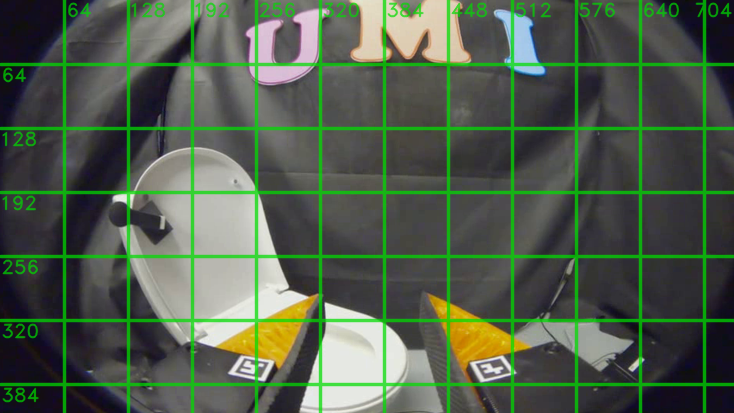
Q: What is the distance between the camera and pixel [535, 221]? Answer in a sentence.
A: The camera is 69.0 cm from pixel [535, 221].
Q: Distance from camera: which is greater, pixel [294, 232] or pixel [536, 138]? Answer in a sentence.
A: The farther one is pixel [294, 232].
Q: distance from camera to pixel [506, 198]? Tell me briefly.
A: Close to 70.0 cm.
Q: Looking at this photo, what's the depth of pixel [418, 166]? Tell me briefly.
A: 70.3 cm or so.
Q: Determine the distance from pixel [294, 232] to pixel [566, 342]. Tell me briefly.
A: ~113.8 cm
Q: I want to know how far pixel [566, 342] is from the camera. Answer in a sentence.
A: Its depth is about 60.5 cm.
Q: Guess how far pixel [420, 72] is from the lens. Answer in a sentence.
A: It's roughly 60.2 cm from the lens.
